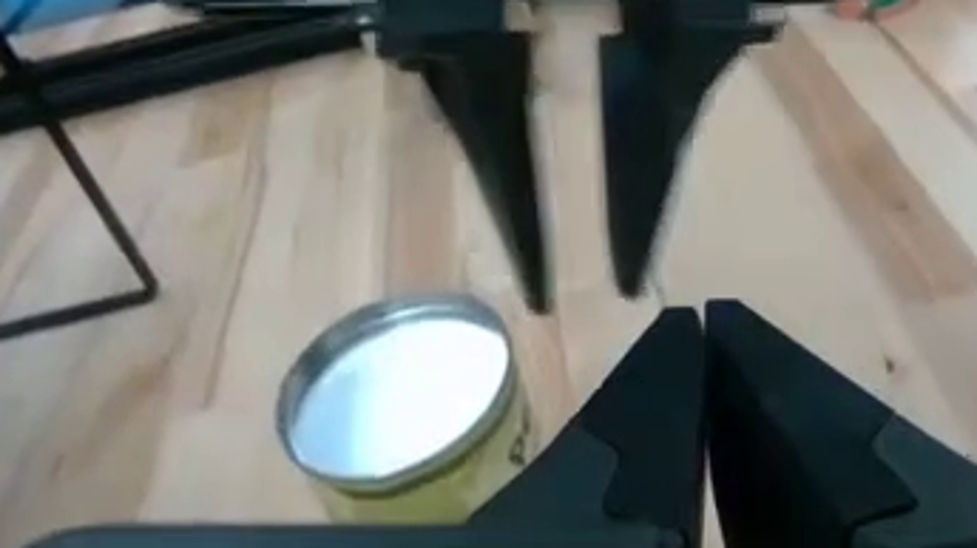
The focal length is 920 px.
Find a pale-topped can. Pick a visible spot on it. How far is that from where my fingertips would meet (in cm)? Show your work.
Where the fingertips would meet: at (697, 344), depth ≈ 11.0 cm
Pale-topped can: at (404, 404), depth ≈ 24.9 cm
Ahead = object depth - fingertip depth = 24.9 - 11.0 = 13.9 cm
Right of the fingertips ≈ -6.6 cm
Down from the fingertips ≈ 4.1 cm
Total distance = √(ahead² + right² + down²) = √(13.9² + (-6.6)² + 4.1²) = 15.9 cm
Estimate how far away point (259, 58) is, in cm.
65.9
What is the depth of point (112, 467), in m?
0.382
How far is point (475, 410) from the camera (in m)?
0.245
